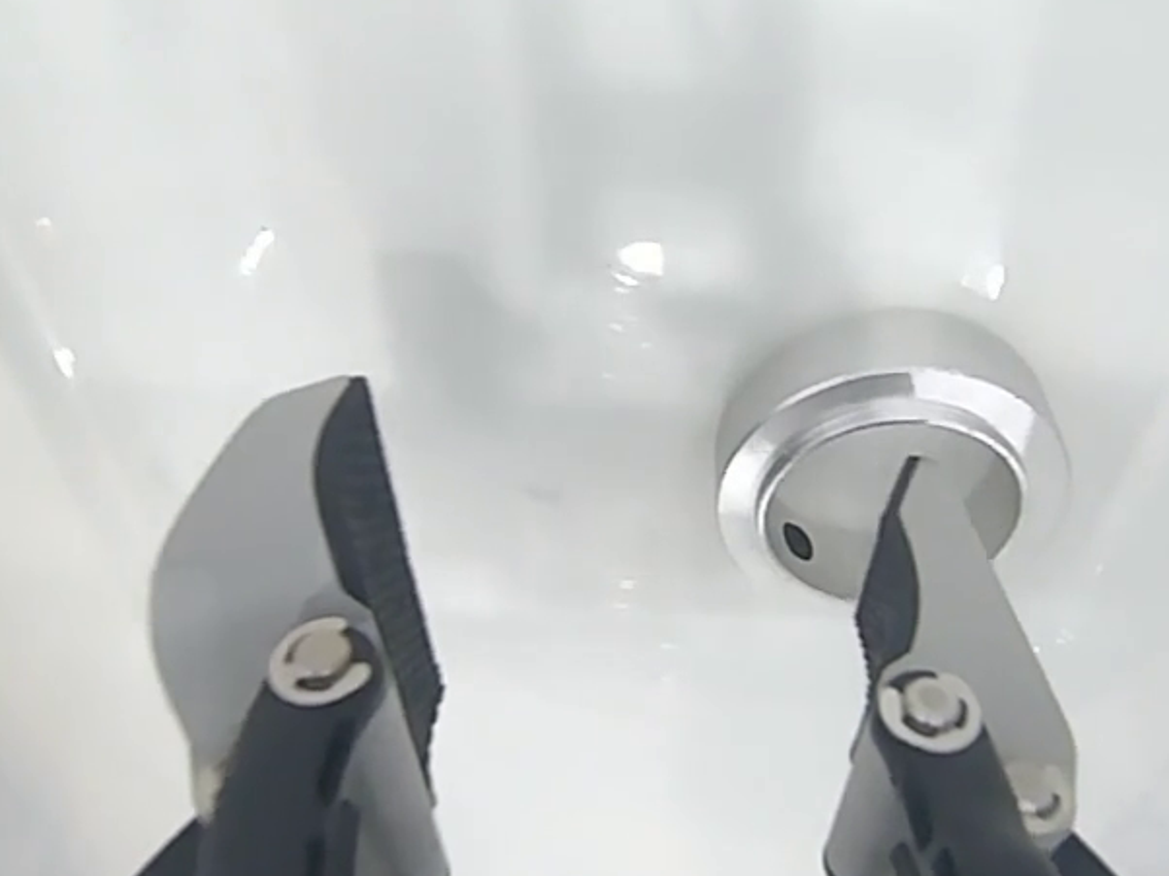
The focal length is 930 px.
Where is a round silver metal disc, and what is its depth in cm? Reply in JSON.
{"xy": [820, 434], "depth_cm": 12.7}
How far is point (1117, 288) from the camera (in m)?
0.122
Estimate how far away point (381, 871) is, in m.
0.083
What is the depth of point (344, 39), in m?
0.109
